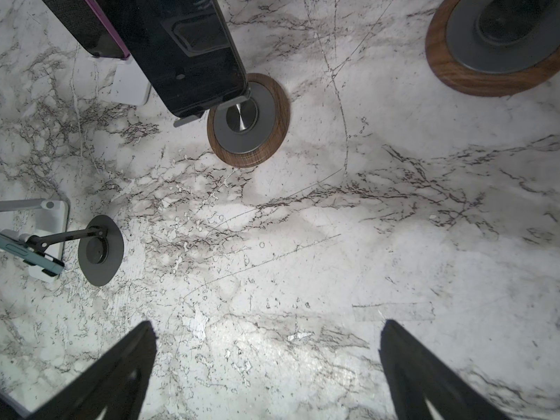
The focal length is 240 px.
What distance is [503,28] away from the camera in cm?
17.3

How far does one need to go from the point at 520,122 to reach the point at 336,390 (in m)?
0.24

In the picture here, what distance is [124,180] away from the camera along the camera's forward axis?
0.29 meters

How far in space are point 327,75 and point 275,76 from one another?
0.05 metres

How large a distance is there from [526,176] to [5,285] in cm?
66.8

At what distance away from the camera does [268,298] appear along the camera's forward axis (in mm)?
227

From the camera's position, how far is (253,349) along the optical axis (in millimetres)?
228

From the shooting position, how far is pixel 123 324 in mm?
280

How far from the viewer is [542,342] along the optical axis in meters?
0.17

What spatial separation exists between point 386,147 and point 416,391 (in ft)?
0.55

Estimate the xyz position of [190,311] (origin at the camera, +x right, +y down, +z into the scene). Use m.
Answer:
(-0.097, 0.102, 0.252)

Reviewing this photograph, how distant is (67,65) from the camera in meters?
0.35

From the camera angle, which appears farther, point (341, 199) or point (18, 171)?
point (18, 171)

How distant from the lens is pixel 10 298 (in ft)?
1.17

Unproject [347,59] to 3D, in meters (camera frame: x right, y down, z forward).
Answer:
(0.062, -0.131, 0.217)

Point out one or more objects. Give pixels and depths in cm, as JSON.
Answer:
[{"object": "wood-ringed stand", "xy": [248, 120], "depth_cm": 22.9}]

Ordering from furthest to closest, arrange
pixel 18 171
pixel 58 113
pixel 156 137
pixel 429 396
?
1. pixel 18 171
2. pixel 58 113
3. pixel 156 137
4. pixel 429 396

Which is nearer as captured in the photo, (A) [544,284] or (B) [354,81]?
(A) [544,284]
